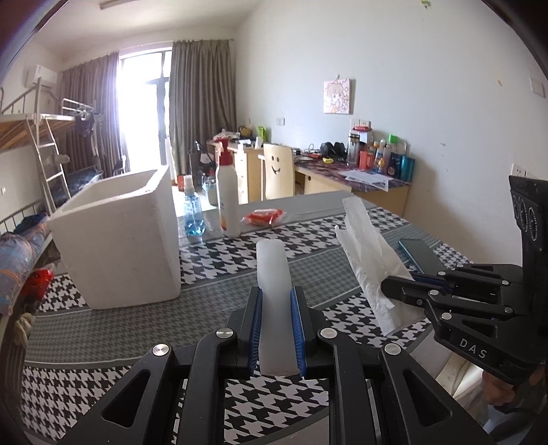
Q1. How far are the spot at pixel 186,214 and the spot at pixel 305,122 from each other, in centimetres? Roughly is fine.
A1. About 179 cm apart.

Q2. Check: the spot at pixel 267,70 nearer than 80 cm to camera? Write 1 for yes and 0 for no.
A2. 0

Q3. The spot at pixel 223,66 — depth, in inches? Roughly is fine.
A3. 107 in or so.

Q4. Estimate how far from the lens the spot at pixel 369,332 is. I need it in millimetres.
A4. It's roughly 233 mm from the lens.

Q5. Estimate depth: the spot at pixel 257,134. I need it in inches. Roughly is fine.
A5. The spot at pixel 257,134 sits about 107 in away.

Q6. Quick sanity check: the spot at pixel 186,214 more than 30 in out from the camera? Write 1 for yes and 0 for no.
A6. 0

